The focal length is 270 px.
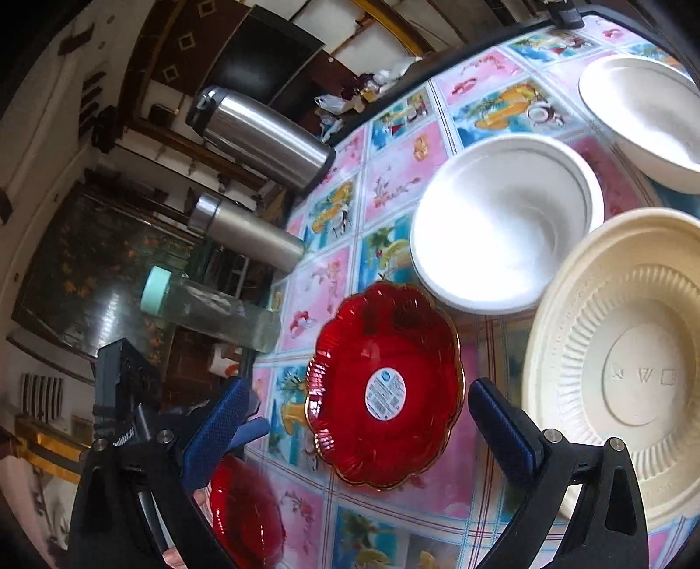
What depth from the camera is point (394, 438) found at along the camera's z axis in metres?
0.188

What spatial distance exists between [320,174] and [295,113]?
214.2cm

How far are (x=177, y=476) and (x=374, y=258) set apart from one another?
0.260m

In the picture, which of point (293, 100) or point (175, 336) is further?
point (175, 336)

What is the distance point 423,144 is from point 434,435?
0.312 meters

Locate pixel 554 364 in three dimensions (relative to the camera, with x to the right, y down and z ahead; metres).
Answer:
(0.094, 0.030, 0.100)

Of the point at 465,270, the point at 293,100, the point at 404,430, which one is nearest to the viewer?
the point at 465,270

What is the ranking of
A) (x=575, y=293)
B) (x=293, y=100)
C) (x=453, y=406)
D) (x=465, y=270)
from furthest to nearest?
1. (x=293, y=100)
2. (x=465, y=270)
3. (x=453, y=406)
4. (x=575, y=293)

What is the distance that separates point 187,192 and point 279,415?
3.608m

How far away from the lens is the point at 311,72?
1583 mm

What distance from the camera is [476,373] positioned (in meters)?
0.161

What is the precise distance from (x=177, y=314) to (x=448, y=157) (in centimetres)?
37.6

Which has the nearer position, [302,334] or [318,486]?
[318,486]

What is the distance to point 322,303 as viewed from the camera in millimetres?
326

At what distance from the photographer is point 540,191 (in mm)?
144

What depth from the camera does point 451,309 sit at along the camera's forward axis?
0.632ft

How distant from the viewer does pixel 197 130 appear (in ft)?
1.184

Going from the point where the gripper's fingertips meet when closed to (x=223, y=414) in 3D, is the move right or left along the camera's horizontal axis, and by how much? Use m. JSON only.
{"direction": "left", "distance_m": 0.049}

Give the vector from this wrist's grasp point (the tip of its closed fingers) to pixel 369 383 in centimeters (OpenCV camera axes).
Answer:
(1.0, 3.5, 9.7)

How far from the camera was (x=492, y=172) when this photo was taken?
0.534ft

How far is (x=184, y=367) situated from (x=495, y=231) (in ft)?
9.954

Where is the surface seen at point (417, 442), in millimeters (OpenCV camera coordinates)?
(42, 100, 169)

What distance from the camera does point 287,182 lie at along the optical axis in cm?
49.1

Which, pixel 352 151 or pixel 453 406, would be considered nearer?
pixel 453 406

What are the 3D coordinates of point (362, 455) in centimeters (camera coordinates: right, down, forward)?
(0.4, 12.8, 19.7)

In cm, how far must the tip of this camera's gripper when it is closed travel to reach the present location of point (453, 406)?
6.1

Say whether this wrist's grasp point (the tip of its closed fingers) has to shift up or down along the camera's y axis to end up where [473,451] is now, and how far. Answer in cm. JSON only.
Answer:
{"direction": "down", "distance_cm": 5.9}
